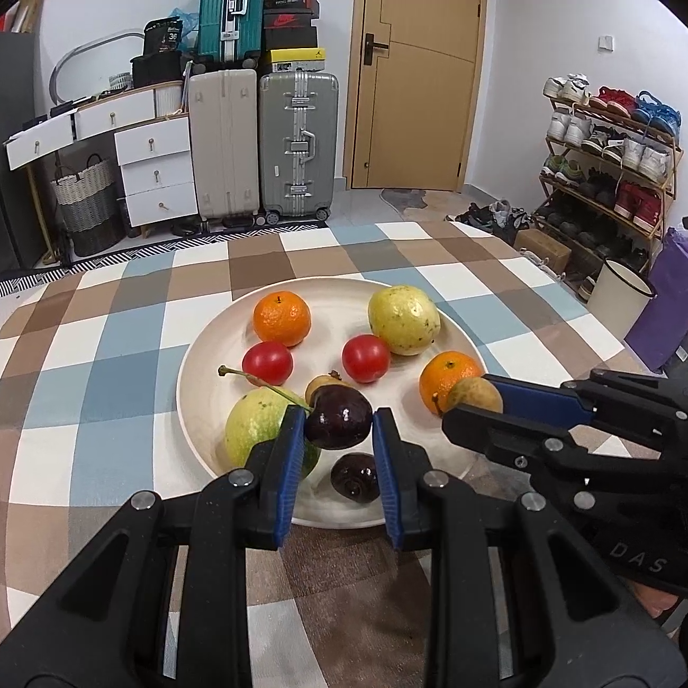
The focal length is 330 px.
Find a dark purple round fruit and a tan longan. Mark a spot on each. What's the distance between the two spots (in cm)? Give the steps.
Dark purple round fruit: pixel (338, 423), depth ≈ 13.0 cm
Tan longan: pixel (474, 395), depth ≈ 16.7 cm
Gap in the image plane ≈ 7.5 cm
Depth gap = 16.7 − 13.0 = 3.7 cm
Total distance = √(gap in the image plane² + depth gap²) = √(7.5² + 3.7²) = 8.4 cm
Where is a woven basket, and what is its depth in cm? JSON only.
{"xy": [85, 206], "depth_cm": 135.7}
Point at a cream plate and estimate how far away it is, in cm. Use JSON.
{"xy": [199, 370], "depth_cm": 23.4}
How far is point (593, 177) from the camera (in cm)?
118.5
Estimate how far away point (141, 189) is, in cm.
146.3
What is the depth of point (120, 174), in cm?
149.7
